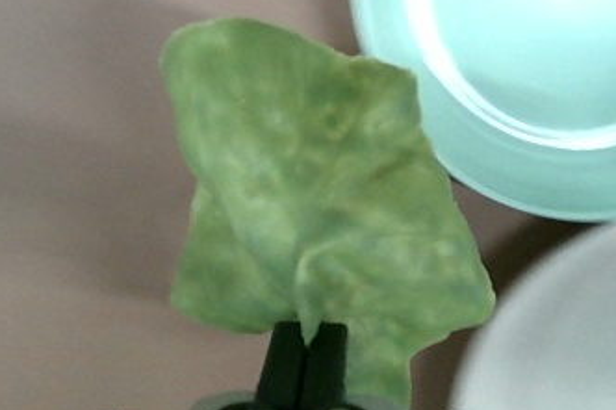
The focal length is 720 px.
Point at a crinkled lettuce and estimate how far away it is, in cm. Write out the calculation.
Location: (325, 217)
Opposite edges: (192, 216), (455, 205)
Span in the image = sqrt((455 - 192)^2 + (216 - 205)^2) = 263 px
True span ≈ 6.0 cm
Depth = focal length * true span / span in the image = 720 * 6.0 / 263 = 16.4 cm
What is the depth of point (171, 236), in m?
0.290
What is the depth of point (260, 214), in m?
0.155
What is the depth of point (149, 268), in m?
0.292
